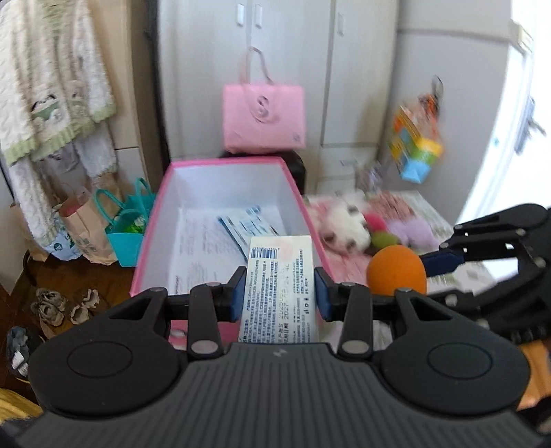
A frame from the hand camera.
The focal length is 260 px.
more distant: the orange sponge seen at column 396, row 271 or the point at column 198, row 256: point at column 198, row 256
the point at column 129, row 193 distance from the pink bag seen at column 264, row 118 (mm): 781
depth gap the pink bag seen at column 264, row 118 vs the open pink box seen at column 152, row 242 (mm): 647
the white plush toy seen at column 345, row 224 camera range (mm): 396
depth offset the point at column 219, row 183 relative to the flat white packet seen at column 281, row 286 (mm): 336
